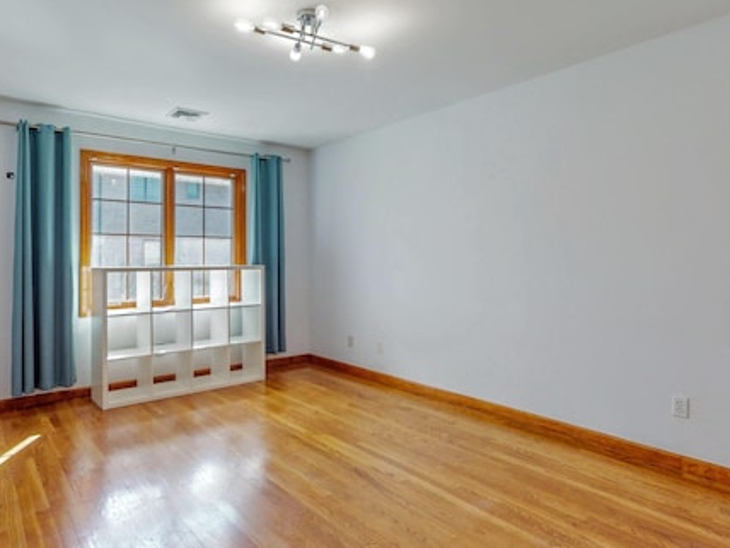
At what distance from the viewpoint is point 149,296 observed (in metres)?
4.16

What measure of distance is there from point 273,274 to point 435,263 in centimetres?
183

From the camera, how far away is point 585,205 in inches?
130

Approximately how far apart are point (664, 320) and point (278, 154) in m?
3.93

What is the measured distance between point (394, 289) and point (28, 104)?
3505mm

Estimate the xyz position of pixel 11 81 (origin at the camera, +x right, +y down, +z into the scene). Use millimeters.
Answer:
(-2515, -1369, 3278)

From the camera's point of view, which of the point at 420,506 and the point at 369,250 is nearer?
the point at 420,506

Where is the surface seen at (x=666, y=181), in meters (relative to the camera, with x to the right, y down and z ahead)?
(1.72, -0.53, 2.96)

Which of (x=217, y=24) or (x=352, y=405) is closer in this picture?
(x=217, y=24)

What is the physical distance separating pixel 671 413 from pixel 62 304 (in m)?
4.36

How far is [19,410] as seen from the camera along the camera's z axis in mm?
3750

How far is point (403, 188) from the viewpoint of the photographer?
15.0 feet

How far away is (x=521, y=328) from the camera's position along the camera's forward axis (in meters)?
3.67

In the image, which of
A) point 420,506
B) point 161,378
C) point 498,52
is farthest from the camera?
point 161,378

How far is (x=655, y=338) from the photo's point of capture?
3026 mm

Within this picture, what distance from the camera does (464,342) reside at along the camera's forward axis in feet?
13.3

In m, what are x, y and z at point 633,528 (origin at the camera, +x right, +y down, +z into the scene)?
(1.17, 1.12, 2.32)

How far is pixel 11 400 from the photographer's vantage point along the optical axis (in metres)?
3.77

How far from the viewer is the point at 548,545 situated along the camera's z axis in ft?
7.07

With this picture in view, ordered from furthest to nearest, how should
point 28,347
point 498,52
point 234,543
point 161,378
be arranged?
1. point 161,378
2. point 28,347
3. point 498,52
4. point 234,543

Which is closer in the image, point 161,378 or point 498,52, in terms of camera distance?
point 498,52

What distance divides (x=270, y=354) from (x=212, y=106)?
2.58 metres

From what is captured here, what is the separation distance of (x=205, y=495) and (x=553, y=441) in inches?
87.7
